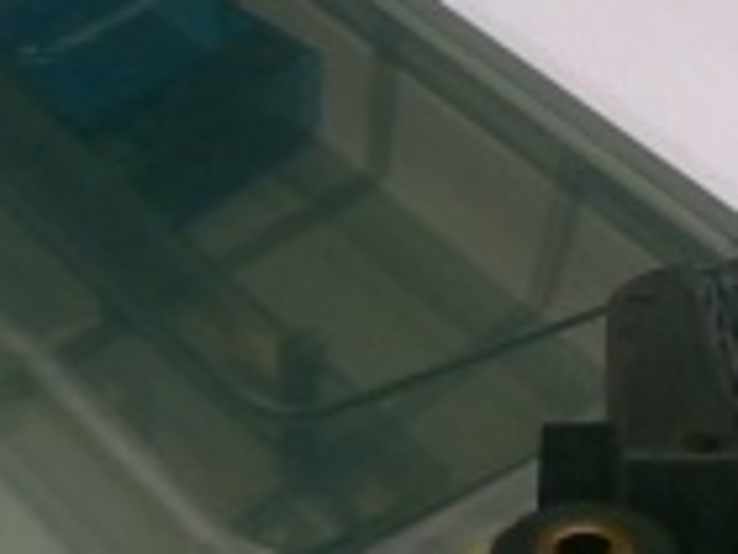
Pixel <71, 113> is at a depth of 23 centimetres.
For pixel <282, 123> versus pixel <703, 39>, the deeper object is pixel <703, 39>.
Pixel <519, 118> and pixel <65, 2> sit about 10 centimetres from each other.
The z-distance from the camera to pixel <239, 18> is 25 centimetres.
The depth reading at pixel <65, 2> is 25 centimetres.
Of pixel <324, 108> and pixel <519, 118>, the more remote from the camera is pixel <324, 108>.
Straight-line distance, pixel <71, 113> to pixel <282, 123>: 4 centimetres.
